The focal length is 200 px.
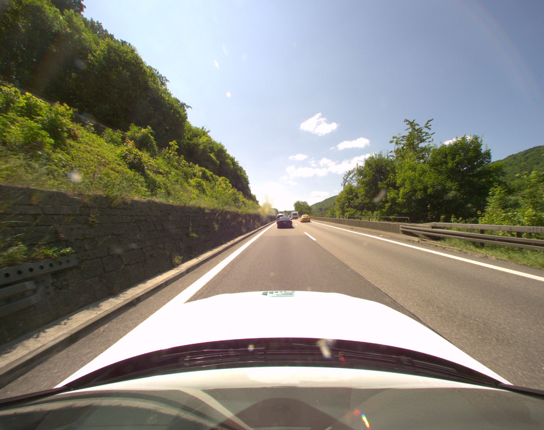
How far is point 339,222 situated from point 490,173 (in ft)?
49.1

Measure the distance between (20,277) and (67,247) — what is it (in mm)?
780

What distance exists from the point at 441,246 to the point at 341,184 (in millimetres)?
41985

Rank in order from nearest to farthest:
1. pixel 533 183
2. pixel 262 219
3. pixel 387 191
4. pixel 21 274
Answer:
pixel 21 274 < pixel 533 183 < pixel 387 191 < pixel 262 219

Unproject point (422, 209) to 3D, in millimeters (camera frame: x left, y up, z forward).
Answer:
(-13181, 395, 18250)

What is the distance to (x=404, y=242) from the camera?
34.4 ft

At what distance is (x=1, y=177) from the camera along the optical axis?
277 centimetres

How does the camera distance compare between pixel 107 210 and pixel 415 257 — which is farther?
pixel 415 257

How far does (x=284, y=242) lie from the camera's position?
11.6m

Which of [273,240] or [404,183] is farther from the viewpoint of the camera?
[404,183]

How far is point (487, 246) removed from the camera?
7.71 metres

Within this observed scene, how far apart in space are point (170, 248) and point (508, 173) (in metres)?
24.8

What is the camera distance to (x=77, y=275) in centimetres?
326

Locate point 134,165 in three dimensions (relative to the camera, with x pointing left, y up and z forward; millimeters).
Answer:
(6303, 2132, 9107)

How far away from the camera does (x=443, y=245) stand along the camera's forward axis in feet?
29.3

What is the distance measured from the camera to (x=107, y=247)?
397 cm

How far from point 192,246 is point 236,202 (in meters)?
18.3

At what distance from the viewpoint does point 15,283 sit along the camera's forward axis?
8.18ft

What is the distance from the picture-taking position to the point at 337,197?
132 feet

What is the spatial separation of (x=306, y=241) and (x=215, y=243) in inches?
204

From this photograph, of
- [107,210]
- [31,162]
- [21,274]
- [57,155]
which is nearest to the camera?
[21,274]

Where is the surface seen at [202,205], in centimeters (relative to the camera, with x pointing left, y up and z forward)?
(346, 37, 959)
